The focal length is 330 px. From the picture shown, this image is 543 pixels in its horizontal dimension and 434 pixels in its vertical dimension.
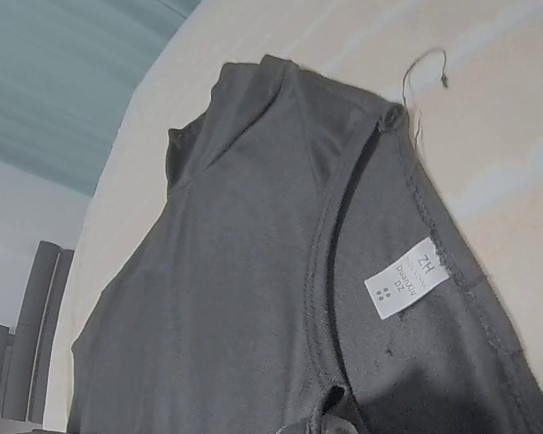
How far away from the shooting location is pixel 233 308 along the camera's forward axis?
0.647 feet

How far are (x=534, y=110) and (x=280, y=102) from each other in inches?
6.95

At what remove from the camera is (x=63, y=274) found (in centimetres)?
208.8

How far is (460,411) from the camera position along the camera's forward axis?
8.3cm

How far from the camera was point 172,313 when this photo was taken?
258 mm

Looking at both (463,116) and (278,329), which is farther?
(278,329)

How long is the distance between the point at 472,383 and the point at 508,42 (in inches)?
5.98

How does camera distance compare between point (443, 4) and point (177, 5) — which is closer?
point (443, 4)

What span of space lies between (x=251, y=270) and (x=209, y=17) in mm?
797

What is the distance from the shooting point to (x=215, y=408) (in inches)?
6.79

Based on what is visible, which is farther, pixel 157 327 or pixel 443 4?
pixel 157 327

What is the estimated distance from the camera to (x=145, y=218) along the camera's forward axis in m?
0.441

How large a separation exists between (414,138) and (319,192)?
57mm

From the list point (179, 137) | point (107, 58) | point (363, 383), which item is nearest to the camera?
point (363, 383)

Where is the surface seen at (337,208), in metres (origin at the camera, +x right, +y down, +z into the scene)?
(0.033, -0.004, 0.160)

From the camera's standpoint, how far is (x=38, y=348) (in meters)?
1.736

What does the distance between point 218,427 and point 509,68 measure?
23.8 cm

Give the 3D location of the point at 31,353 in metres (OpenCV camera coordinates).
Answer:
(-1.533, 0.799, 1.695)

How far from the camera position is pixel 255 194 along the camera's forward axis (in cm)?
22.7

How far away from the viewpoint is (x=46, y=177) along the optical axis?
7.654ft

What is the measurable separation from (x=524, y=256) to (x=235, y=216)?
183mm

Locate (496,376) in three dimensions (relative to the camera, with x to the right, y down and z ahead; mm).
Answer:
(70, 49, 80)

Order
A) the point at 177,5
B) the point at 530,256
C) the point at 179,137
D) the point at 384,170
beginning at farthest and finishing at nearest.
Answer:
1. the point at 177,5
2. the point at 179,137
3. the point at 384,170
4. the point at 530,256
